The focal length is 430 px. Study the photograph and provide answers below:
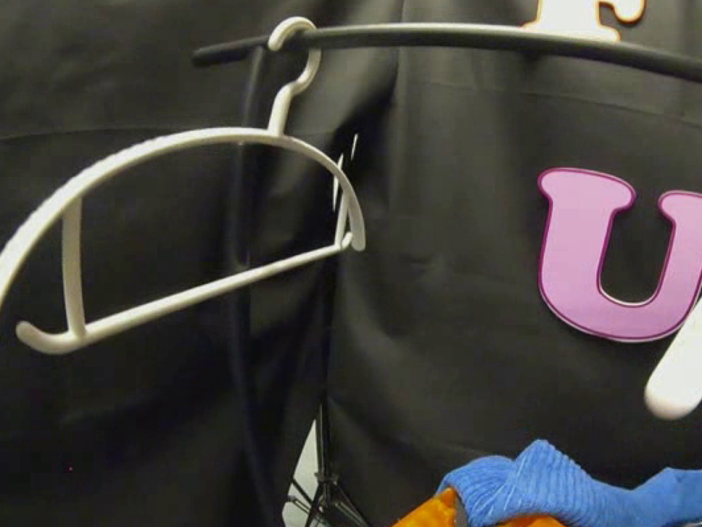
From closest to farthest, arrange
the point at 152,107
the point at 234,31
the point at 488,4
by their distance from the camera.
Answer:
the point at 152,107
the point at 234,31
the point at 488,4

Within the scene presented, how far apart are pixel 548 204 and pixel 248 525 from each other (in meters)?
0.869

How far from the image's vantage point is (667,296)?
19.11 inches

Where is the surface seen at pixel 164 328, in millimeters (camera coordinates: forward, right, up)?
(505, -247, -85)

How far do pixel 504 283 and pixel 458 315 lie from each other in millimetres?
99

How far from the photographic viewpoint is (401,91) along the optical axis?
2.327 ft

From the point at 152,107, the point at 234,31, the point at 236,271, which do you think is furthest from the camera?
the point at 234,31

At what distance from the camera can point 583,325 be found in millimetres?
557

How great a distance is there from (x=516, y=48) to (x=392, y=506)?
1013 millimetres

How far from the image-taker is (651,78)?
0.487 meters

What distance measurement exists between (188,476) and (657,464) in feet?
2.557

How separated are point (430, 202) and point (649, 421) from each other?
558 millimetres

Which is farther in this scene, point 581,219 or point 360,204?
point 360,204

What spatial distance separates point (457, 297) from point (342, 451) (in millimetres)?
512

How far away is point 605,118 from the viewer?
0.530m

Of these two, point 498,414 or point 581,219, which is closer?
point 581,219

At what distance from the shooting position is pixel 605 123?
530 millimetres

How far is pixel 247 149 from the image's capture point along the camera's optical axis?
0.249 m

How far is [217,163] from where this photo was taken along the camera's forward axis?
1.734 feet

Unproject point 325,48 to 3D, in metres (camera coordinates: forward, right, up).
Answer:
(0.236, -0.026, 0.152)

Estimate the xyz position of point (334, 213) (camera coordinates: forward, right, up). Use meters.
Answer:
(0.717, -0.031, 0.096)

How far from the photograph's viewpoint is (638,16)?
0.492 meters

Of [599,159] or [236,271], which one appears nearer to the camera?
[236,271]
